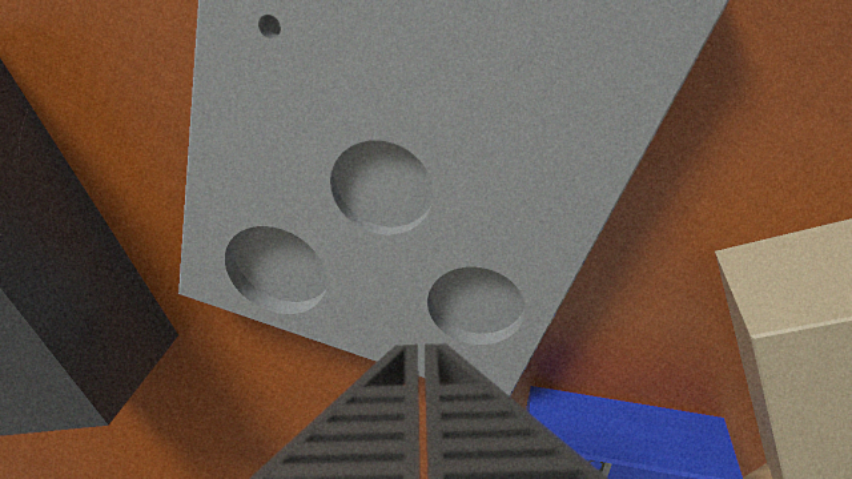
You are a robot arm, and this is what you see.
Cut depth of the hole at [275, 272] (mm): 5 millimeters
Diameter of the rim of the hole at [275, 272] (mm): 27 millimeters
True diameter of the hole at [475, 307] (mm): 24 millimeters
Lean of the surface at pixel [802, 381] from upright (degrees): 90 deg
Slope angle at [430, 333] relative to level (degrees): 1 deg
